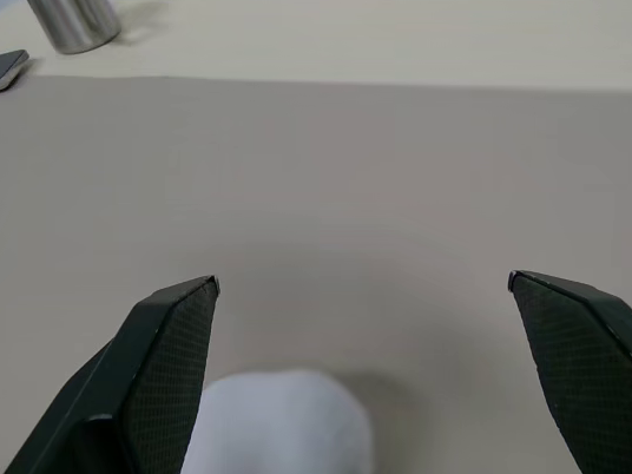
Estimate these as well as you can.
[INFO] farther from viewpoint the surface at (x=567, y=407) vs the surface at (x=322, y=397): The surface at (x=322, y=397)
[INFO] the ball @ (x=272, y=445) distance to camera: 0.15 m
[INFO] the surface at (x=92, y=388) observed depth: 0.06 m
